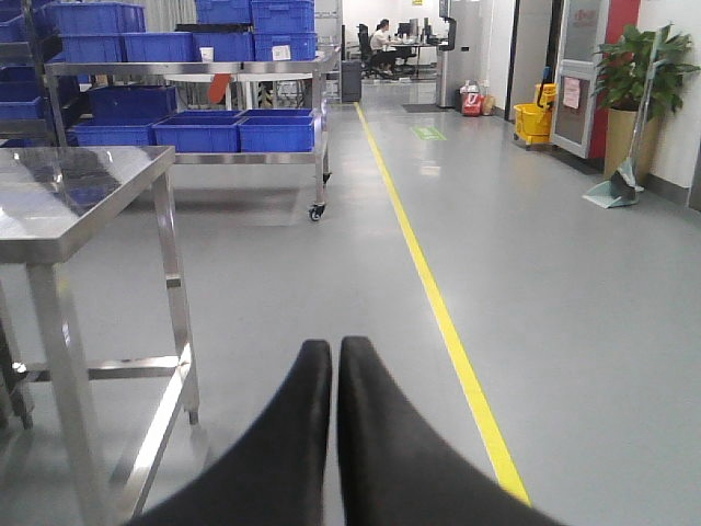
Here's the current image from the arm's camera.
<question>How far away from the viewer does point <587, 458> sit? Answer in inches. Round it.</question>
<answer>54 inches</answer>
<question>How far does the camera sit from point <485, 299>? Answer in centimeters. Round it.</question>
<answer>218 centimeters</answer>
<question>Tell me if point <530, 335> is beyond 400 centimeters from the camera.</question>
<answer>No</answer>
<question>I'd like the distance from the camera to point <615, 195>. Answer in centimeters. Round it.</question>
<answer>337 centimeters</answer>
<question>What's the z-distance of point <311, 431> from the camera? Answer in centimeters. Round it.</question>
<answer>8 centimeters</answer>
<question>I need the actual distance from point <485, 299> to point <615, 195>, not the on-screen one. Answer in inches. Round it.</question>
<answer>67 inches</answer>
